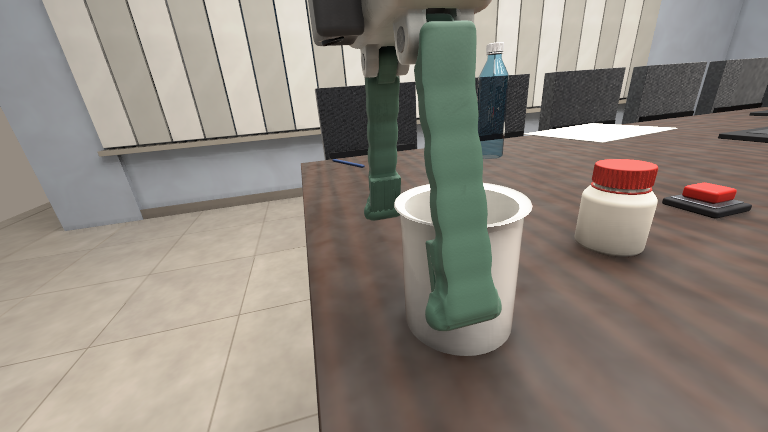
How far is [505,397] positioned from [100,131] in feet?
10.869

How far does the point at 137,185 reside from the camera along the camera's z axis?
2.683m

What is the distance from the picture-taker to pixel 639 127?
3.262ft

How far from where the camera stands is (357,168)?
0.741m

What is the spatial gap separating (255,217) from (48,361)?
1512mm

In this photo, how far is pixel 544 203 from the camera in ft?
1.448

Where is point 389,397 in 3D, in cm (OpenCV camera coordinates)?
(0.3, 10.6, 17.7)

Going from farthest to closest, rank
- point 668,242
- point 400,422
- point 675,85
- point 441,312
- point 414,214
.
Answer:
point 675,85
point 668,242
point 414,214
point 400,422
point 441,312

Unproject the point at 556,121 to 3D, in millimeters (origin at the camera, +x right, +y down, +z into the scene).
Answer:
(1003, -549, 1752)

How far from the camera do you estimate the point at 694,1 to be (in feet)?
11.360

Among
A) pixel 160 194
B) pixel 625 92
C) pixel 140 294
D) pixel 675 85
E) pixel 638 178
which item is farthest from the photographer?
pixel 625 92

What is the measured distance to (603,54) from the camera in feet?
10.943

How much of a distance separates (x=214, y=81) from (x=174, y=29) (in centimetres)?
43.5

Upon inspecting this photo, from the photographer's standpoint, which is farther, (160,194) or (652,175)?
(160,194)

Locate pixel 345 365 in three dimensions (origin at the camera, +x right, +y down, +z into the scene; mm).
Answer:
(-26, 99, 200)

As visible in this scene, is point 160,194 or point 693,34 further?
point 693,34

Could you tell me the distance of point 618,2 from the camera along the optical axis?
3.171 meters

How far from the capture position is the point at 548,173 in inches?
22.97

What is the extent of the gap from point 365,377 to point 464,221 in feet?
0.421

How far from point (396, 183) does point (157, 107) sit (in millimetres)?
2996

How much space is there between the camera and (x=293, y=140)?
2.894 metres

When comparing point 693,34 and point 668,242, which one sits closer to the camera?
point 668,242

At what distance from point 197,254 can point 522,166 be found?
2.097m
